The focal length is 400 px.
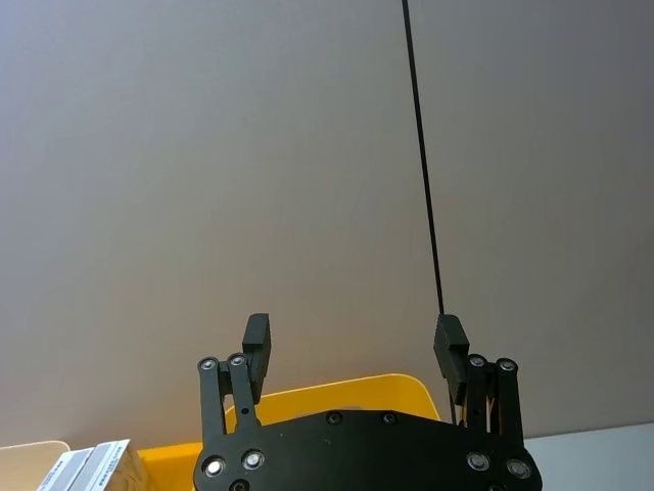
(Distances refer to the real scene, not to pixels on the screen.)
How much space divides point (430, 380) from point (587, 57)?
12.35 inches

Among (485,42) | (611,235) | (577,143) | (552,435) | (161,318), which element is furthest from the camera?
(552,435)

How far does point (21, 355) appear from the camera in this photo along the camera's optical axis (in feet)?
1.378

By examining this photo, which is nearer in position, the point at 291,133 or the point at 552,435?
the point at 291,133

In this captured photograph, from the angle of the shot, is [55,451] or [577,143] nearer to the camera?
[577,143]

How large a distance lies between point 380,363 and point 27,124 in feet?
1.261

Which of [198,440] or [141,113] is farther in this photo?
[198,440]

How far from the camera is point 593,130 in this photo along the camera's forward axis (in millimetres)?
316

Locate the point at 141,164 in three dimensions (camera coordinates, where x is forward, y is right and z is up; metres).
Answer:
(0.343, -0.161, 0.070)

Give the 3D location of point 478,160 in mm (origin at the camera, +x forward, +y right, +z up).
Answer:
(329, 123, 70)

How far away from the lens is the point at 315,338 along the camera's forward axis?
1.305 ft

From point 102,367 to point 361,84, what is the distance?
38.3 centimetres

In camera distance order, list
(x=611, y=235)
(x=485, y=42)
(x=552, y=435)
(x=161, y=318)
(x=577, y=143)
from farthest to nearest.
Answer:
(x=552, y=435), (x=161, y=318), (x=611, y=235), (x=577, y=143), (x=485, y=42)

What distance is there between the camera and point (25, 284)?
0.389 meters

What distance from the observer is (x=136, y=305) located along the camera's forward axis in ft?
1.289

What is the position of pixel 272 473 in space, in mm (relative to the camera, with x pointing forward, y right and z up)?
(106, -15, -60)

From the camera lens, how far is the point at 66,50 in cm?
31.3

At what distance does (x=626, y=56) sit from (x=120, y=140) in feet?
1.325

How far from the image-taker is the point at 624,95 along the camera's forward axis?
1.005ft

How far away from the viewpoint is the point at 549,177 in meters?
0.332

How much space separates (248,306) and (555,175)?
0.969 ft

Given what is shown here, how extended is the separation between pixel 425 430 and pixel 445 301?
0.274m

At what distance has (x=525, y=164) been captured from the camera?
12.93 inches
